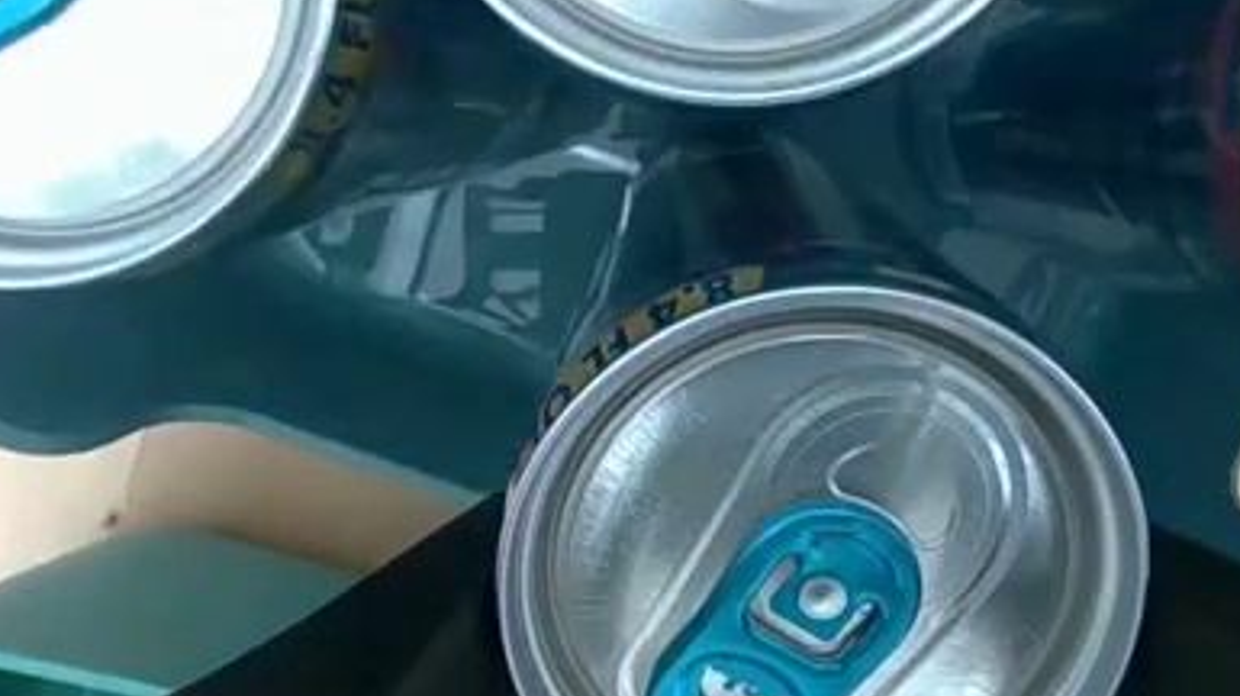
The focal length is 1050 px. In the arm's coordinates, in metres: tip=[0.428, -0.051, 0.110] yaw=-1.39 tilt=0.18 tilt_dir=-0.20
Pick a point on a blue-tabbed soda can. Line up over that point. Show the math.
Blue-tabbed soda can: at (816, 588)
Going straight down, the gripper lands at: (817, 538)
Gap right in the picture ~ -0.005 m
Gap up in the picture ~ 0.006 m, after correcting for the viewing angle (in raw pixels, the point is below the landing spot)
Picture right, in the arm's axes = (cos(yaw), sin(yaw)) = (cos(-1.39), sin(-1.39)) = (0.180, -0.984)
Picture up, in the arm's axes = (-sin(yaw), cos(yaw)) = (0.984, 0.180)
Move = gap right * picture right + gap up * picture up = -0.005 * (0.180, -0.984) + 0.006 * (0.984, 0.180) = (0.005, 0.006) m
New position = tip + move = (0.428, -0.051) + (0.005, 0.006) = (0.433, -0.045) m
Distance to move = sqrt(0.005**2 + 0.006**2) = 0.008 m
Lined up before moving (within 0.02 m)? 0.008 < 0.02, so yes
